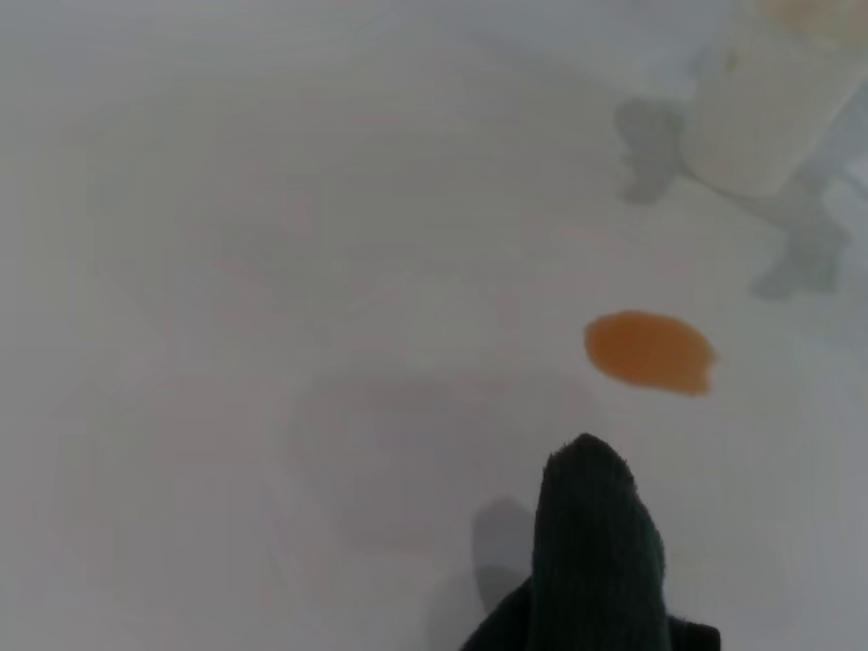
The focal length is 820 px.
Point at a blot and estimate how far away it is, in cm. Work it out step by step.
Position in the image: (643, 349)
Opposite edges: (585, 338), (712, 362)
Apparent size = sqrt((712 - 585)^2 + (362 - 338)^2) = 129 px
True size: about 4.7 cm
Depth = focal length * true size / apparent size = 820 * 4.7 / 129 = 29.9 cm
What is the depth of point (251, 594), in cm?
20.6
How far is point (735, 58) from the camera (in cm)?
34.2
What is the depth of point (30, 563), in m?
0.201
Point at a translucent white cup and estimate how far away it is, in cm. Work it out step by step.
Position in the image: (779, 80)
Opposite edges: (709, 65), (828, 123)
Apparent size = sqrt((828 - 709)^2 + (123 - 65)^2) = 132 px
True size: about 5.5 cm
Depth = focal length * true size / apparent size = 820 * 5.5 / 132 = 34.2 cm
